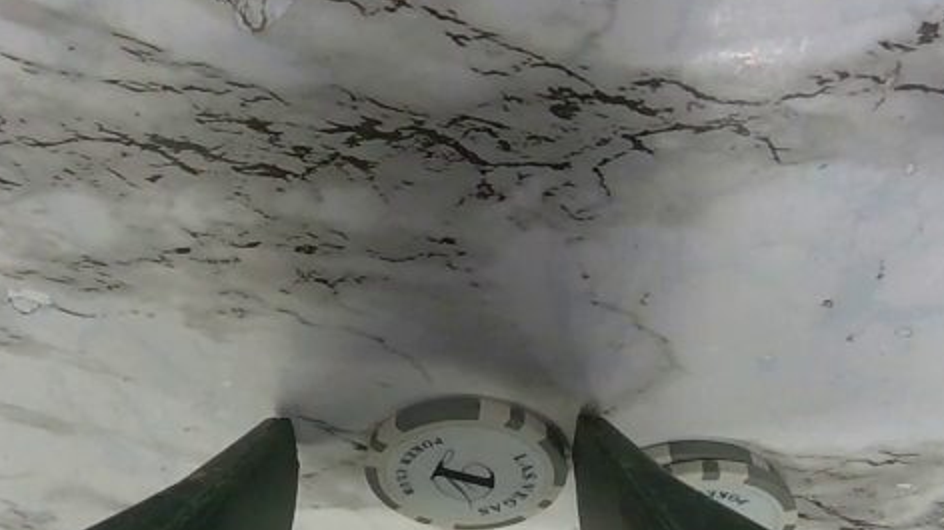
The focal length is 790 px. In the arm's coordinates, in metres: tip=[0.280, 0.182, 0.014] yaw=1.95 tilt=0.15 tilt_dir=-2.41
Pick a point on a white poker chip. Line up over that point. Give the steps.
White poker chip: pixel (717, 469)
Going straight down, the gripper lands at: (435, 431)
Offset right in the picture ≈ 0.053 m
Offset up in the picture ≈ -0.005 m
Picture right, in the arm's axes = (cos(yaw), sin(yaw)) = (cos(1.95), sin(1.95)) = (-0.370, 0.929)
Picture up, in the arm's axes = (-sin(yaw), cos(yaw)) = (-0.929, -0.370)
Move = offset right × picture right + offset up × picture up = 0.053 × (-0.370, 0.929) + (-0.005) × (-0.929, -0.370) = (-0.015, 0.051) m
Goal = tip + move = (0.280, 0.182) + (-0.015, 0.051) = (0.265, 0.233) m
Distance to move = √((-0.015)² + 0.051²) = 0.053 m
Lined up before the move (within 0.02 m)? 0.053 ≥ 0.02, so no
